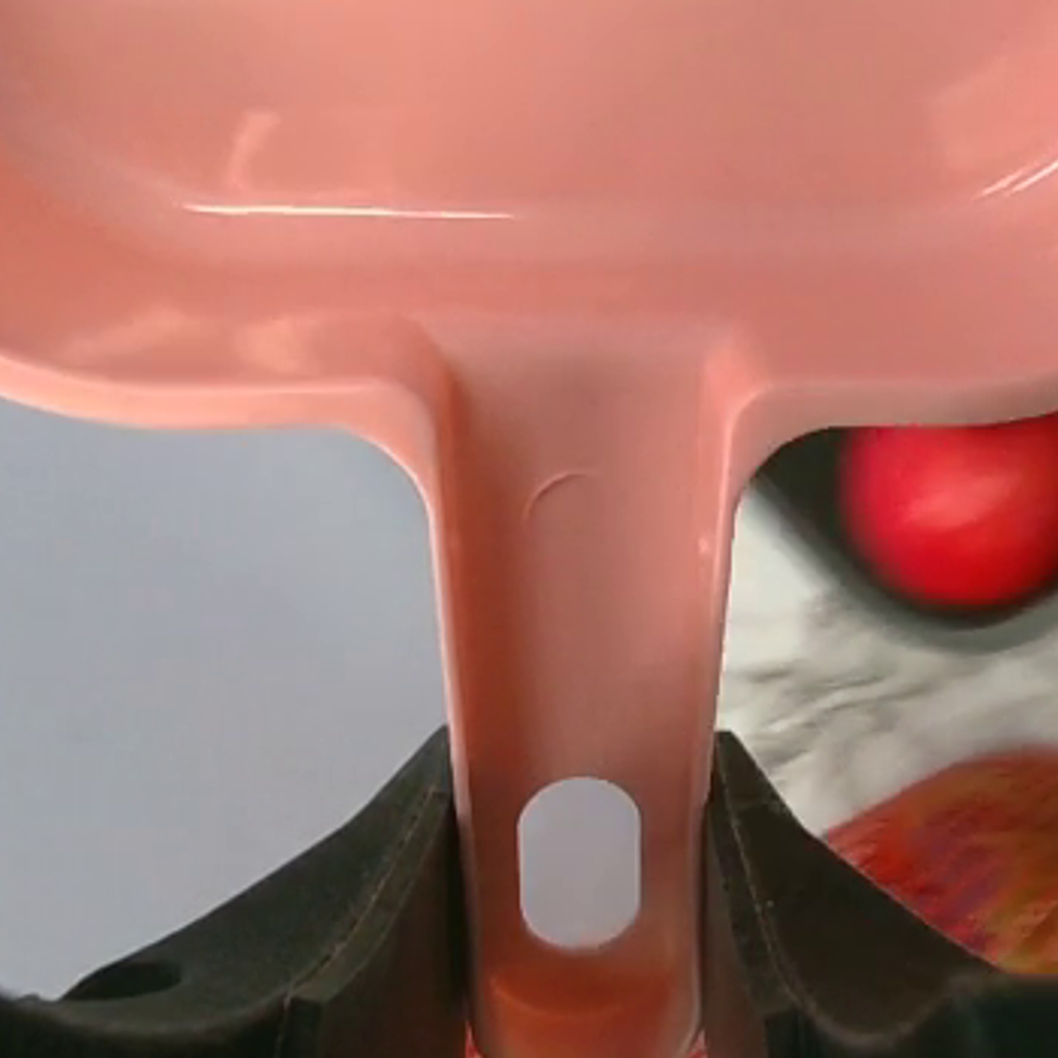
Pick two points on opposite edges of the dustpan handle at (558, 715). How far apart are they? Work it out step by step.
True size: about 2.4 cm
Opposite edges: (451, 713), (711, 720)
Size in pixels = sqrt((711 - 451)^2 + (720 - 713)^2) = 260 px
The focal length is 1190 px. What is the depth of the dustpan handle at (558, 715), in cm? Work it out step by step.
Distance = focal length * true size / size in pixels = 1190 * 2.4 / 260 = 11.0 cm
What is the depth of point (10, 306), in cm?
9.4
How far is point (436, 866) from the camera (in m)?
0.101
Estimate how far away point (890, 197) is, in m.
0.116
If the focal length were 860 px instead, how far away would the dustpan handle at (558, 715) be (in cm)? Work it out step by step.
Distance = focal length * true size / size in pixels = 860 * 2.4 / 260 = 7.9 cm
